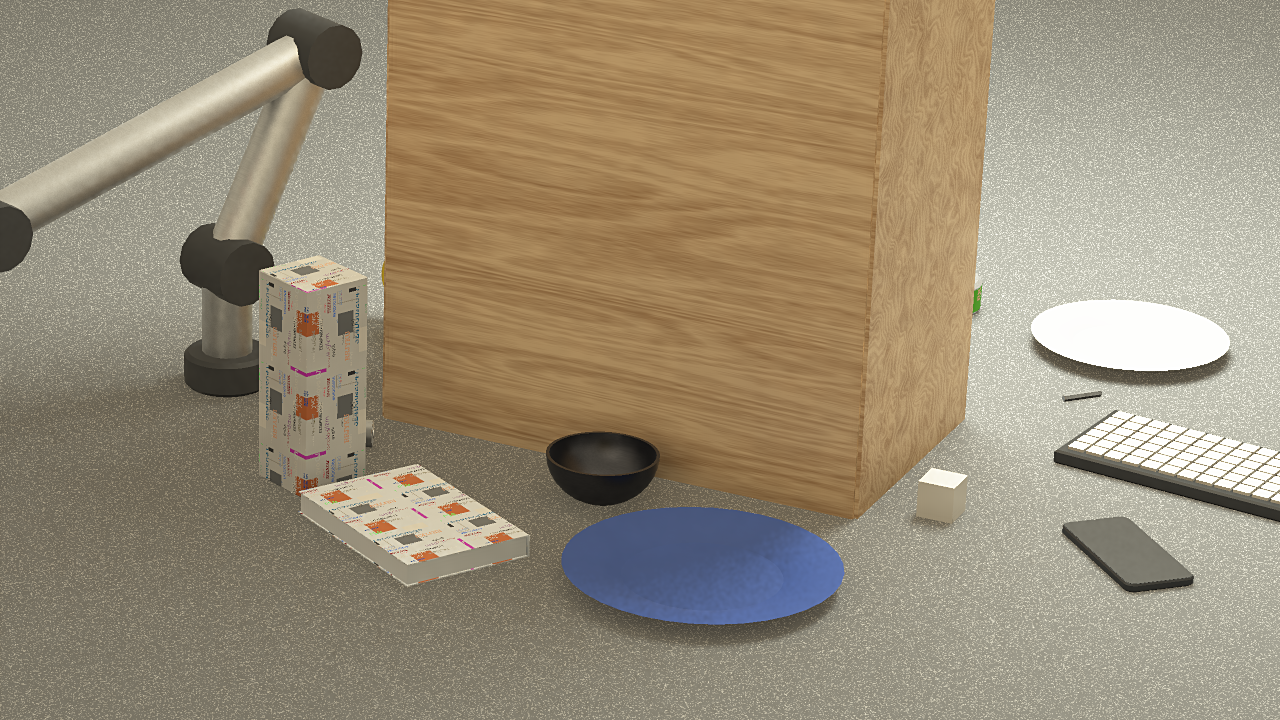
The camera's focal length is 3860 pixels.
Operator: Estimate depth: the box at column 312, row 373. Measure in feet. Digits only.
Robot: 11
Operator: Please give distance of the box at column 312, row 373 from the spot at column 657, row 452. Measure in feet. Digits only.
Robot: 1
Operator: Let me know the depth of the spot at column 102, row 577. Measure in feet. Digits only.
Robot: 11
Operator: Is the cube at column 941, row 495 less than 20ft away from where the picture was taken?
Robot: Yep.
